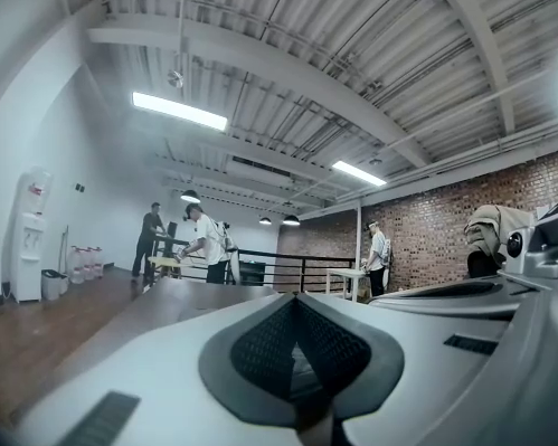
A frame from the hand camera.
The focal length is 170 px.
Prompt: Is the separation between pixel (423, 130) and the camera under 4 metres? Yes or no?
Response: Yes.

Prompt: How much farther from the viewer is pixel (319, 189) than pixel (376, 168) in m?
Response: 1.37 metres.

Prompt: So how far away from us is pixel (220, 277) in this picture in m?
Response: 2.09 metres.

Prompt: Could you estimate how far pixel (355, 197) is from the camera in m?
Response: 4.41 metres.

Prompt: Pixel (220, 277) from pixel (333, 227), distance in m?
Response: 4.11 metres.

Prompt: does the camera sit more than 8 metres from pixel (390, 176)
Yes or no?
Response: No.

